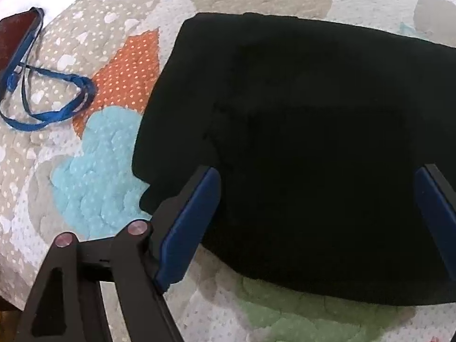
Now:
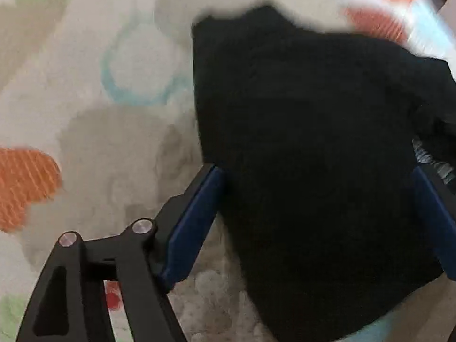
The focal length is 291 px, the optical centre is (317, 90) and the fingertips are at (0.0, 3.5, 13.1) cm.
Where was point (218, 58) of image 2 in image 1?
out of view
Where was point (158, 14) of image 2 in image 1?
[419, 26]
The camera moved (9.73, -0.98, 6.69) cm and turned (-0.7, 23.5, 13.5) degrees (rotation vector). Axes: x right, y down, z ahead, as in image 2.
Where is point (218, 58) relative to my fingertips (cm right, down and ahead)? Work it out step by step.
Same point in image 1: out of view, so can't triangulate
Estimated depth: about 17.8 cm
Right of the camera: about -6.4 cm
Down from the camera: about -2.1 cm
From the fingertips = (right, down, depth) - fingertips = (-6.4, -2.1, 17.8) - (0.0, 3.5, 13.1) = (-6.4, -5.6, 4.7) cm
If I closed now, would that point be between the fingertips? no
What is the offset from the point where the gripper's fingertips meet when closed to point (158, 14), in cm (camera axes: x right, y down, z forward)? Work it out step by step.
Same point in image 1: (419, 26)
Lens distortion: too large to triangulate
Estimated depth: about 20.4 cm
Right of the camera: about -12.8 cm
Down from the camera: about -6.1 cm
From the fingertips = (right, down, depth) - fingertips = (-12.8, -6.1, 20.4) - (0.0, 3.5, 13.1) = (-12.8, -9.6, 7.3) cm
If I closed now, would that point be between the fingertips? no
